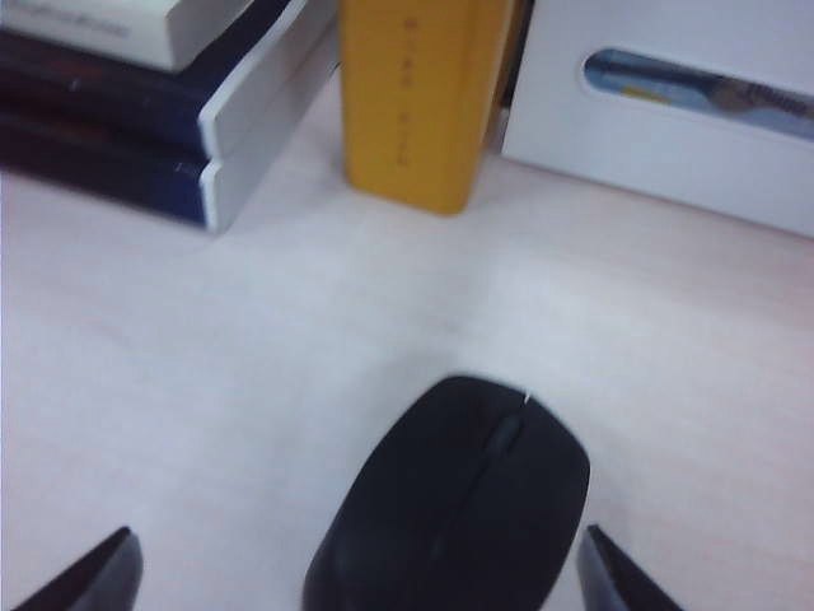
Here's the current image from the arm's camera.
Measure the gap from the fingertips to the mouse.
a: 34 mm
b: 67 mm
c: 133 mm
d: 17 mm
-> b
